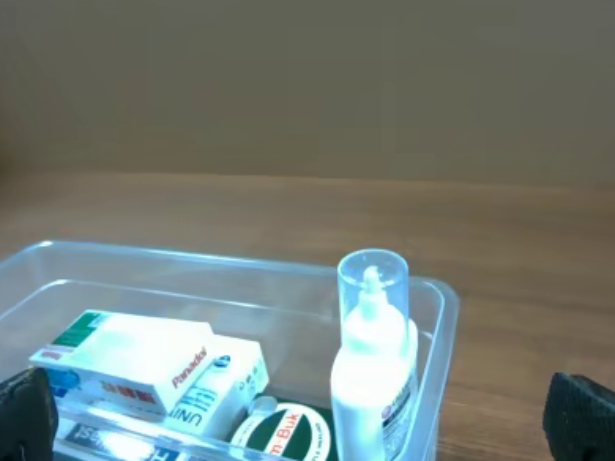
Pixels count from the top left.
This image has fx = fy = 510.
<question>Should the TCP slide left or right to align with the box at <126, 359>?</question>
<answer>Left</answer>
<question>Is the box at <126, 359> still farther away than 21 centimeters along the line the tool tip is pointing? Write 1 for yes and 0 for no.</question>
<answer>0</answer>
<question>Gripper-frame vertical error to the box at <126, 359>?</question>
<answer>Down 13.8 centimeters</answer>
